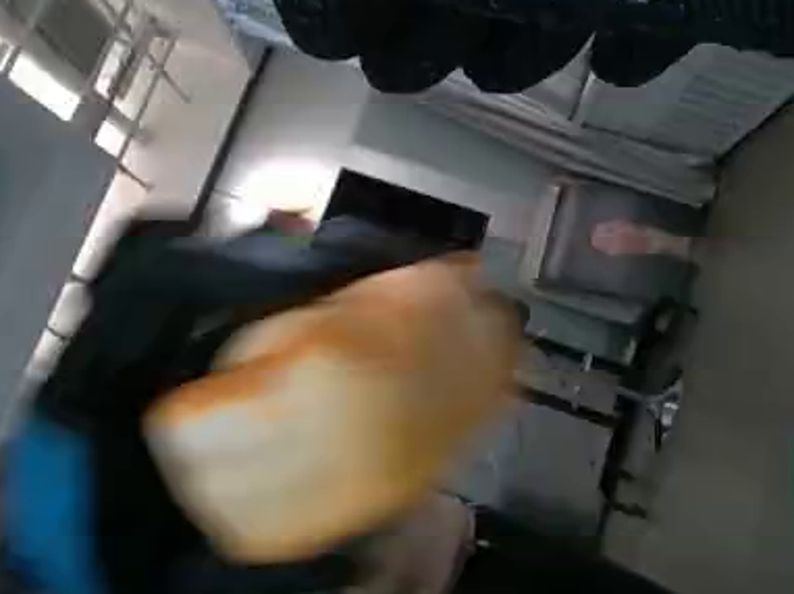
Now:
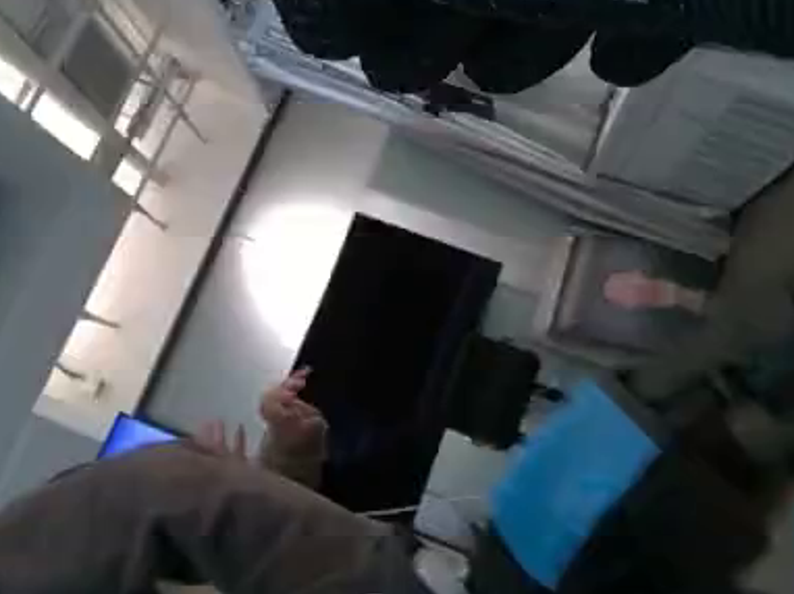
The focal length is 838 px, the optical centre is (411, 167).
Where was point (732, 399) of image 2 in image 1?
moved
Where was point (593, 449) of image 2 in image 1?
moved
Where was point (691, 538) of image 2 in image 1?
moved
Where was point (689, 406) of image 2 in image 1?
moved
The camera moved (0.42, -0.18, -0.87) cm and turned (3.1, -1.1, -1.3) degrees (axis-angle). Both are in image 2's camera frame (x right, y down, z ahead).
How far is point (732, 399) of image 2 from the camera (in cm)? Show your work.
Match in image 1: it moved, so can't triangulate
Estimated depth: about 17.3 cm
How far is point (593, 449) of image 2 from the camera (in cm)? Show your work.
Match in image 1: it moved, so can't triangulate
Estimated depth: about 16.8 cm
